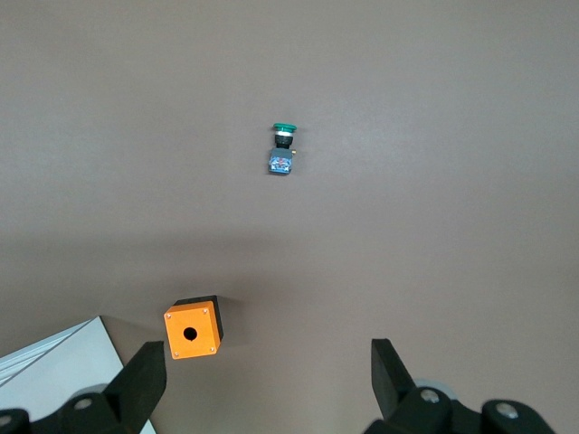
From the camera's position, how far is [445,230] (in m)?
0.60

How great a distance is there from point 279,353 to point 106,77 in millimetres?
553

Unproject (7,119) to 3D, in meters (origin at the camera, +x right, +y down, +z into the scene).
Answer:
(-0.472, -0.164, 0.577)

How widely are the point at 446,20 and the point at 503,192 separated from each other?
0.974 feet

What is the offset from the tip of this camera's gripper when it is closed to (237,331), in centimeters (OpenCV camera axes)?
(-8.5, 14.1, 45.6)

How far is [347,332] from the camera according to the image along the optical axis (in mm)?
619

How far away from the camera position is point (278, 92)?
22.52 inches

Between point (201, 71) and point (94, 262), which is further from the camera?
point (94, 262)

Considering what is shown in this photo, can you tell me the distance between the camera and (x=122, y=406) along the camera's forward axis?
114 mm

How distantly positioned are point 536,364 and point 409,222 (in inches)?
13.85

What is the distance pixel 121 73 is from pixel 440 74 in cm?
52.1

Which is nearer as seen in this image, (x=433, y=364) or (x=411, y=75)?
(x=411, y=75)

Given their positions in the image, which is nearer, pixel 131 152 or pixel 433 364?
pixel 131 152

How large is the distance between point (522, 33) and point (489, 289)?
0.43m

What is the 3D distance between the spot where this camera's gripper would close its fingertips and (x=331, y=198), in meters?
0.45

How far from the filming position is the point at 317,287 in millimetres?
610

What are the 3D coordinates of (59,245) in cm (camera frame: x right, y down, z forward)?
(-40.3, 4.7, 60.2)

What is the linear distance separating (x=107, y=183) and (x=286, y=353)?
1.406 feet

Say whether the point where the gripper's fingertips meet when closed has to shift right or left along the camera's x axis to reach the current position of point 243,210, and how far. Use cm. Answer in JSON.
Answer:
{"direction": "left", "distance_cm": 7.0}

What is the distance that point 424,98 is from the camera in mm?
571

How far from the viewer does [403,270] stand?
1.986ft

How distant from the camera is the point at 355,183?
58.9 cm

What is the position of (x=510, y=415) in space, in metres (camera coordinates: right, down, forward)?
(0.058, 0.053, 0.092)

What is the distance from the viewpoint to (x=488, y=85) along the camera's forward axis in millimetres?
568

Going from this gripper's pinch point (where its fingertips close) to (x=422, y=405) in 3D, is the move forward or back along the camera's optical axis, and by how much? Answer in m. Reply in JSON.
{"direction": "back", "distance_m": 0.064}
